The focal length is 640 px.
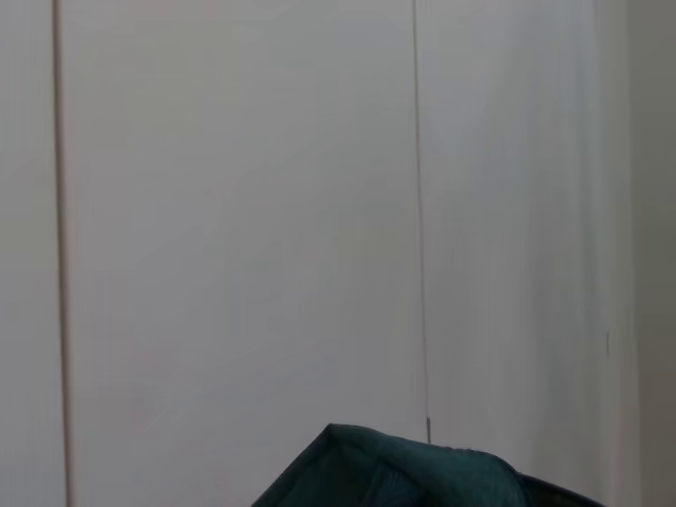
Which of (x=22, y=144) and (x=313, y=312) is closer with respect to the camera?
(x=22, y=144)

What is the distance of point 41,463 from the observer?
294 millimetres

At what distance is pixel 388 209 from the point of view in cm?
56.2

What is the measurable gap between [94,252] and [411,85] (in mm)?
377

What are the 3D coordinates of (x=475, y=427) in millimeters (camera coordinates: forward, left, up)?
(707, -158, -187)

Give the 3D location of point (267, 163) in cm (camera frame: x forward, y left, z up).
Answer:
(43.0, 4.2, 6.3)

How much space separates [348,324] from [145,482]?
208mm

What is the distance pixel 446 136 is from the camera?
66.4cm

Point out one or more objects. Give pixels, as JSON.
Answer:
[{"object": "blue bag", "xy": [401, 476]}]

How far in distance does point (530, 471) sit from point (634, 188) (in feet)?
3.101

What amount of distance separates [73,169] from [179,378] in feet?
0.416

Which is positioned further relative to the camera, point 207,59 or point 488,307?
point 488,307

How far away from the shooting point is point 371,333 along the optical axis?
532mm

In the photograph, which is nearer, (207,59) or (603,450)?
(207,59)

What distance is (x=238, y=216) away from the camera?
15.92 inches

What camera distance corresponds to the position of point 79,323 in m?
0.312

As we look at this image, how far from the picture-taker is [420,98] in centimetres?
61.9

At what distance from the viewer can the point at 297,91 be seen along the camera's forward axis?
0.459 m
